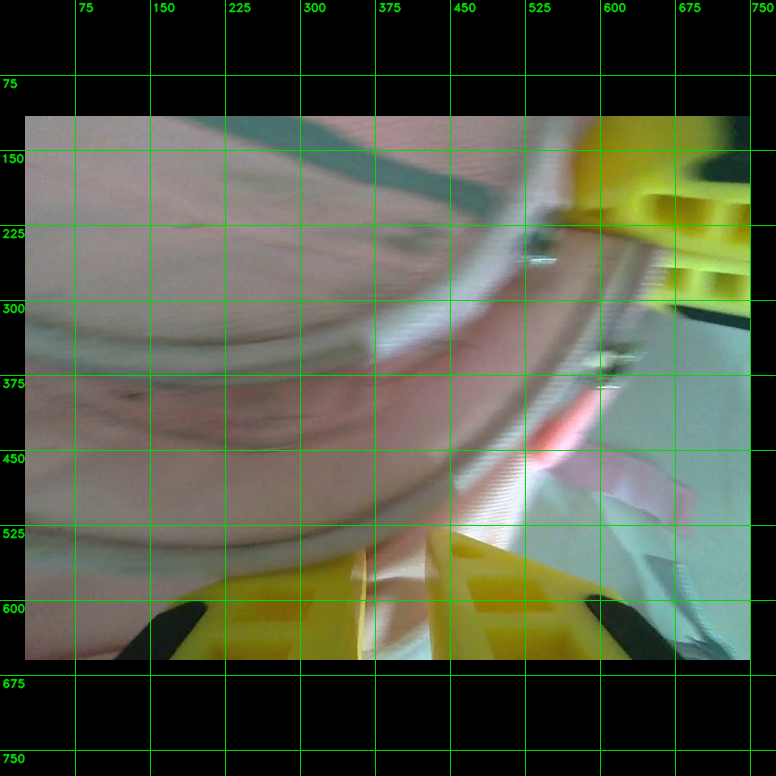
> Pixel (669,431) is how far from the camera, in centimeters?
about 25.3 centimeters
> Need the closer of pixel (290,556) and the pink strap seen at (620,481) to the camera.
pixel (290,556)
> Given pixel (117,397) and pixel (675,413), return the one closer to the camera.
pixel (117,397)
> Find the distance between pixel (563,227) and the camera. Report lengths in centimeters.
about 9.5 centimeters
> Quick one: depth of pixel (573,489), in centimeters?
about 22.7 centimeters
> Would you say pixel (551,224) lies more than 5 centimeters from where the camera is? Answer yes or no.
yes
